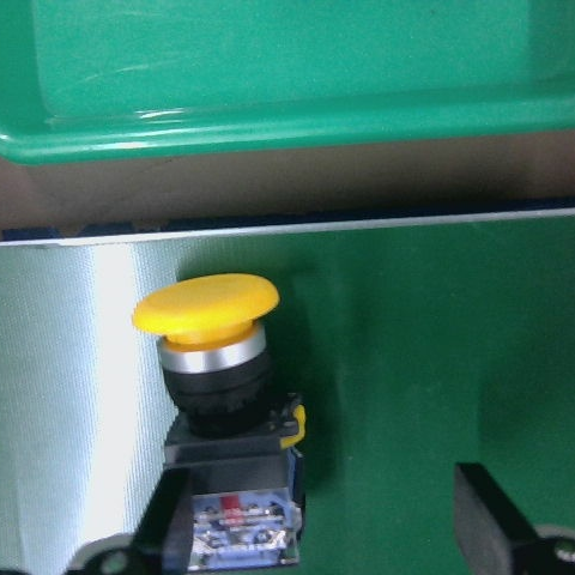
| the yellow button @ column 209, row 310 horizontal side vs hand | Left. |
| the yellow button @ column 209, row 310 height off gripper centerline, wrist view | Up: 0.053 metres. |
